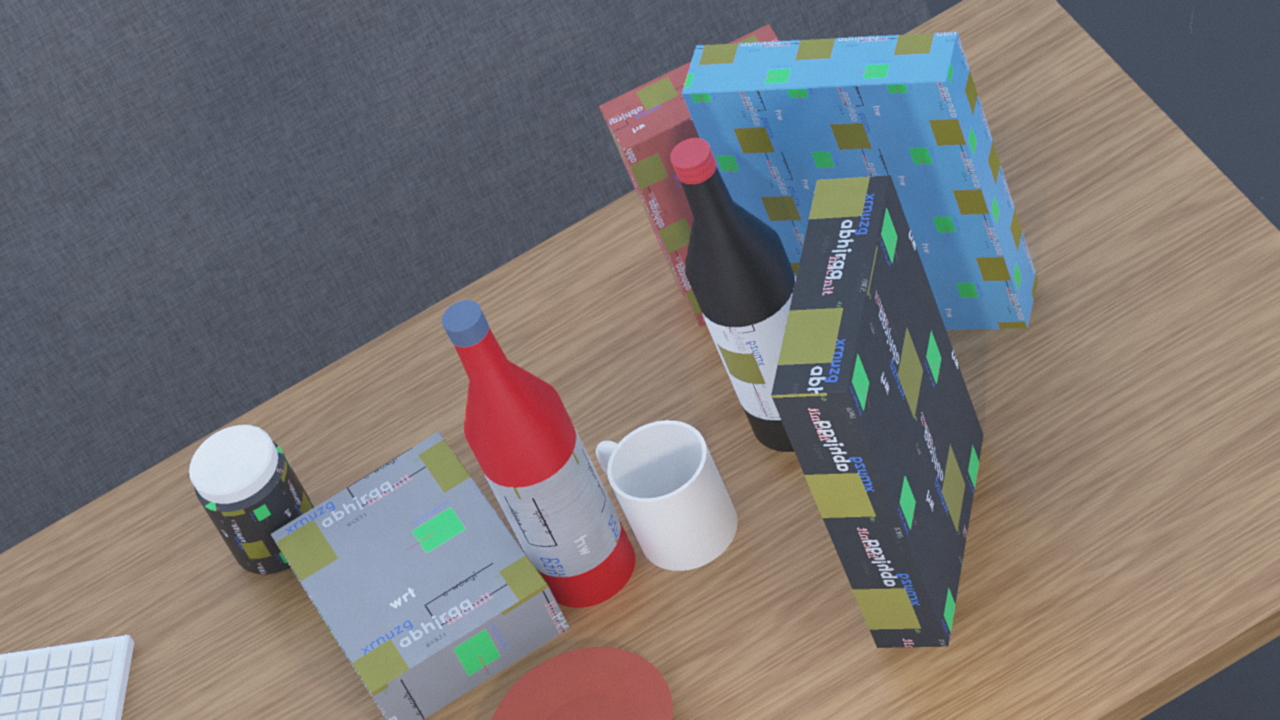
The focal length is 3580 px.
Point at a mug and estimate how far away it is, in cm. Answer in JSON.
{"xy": [671, 494], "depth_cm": 267.7}
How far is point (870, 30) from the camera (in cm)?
351.1
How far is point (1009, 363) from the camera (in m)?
2.778
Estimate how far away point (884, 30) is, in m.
3.519
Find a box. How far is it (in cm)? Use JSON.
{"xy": [879, 412], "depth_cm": 247.6}
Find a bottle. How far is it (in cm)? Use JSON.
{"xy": [737, 286], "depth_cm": 264.8}
